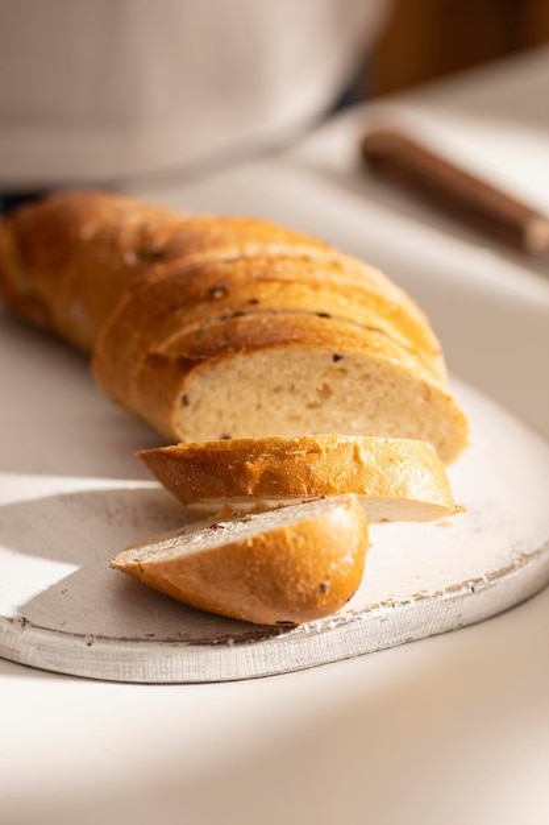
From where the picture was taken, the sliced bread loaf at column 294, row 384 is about 20in away.
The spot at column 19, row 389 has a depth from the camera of 23in.
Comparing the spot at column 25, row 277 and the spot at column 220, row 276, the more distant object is the spot at column 25, row 277.
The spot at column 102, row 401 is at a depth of 23in.
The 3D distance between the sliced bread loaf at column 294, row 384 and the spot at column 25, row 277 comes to 6in.
